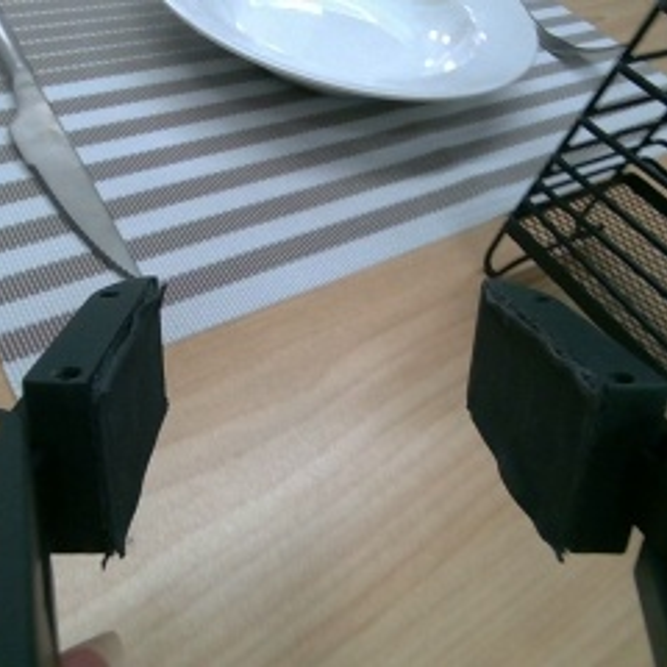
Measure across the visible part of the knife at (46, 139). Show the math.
Actual size ≈ 1.9 cm
Endpoints: (20, 154), (61, 132)
Size in the image = √((61 − 20)² + (154 − 132)²) = 47 px
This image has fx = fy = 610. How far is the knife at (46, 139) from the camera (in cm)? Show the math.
Distance from the camera = focal length × actual size / size in the image = 610 × 1.9 / 47 = 24.7 cm
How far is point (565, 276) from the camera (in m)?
0.234
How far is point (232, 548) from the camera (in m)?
0.164
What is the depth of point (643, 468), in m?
0.076
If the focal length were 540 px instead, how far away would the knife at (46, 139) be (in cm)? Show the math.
Distance from the camera = focal length × actual size / size in the image = 540 × 1.9 / 47 = 21.8 cm
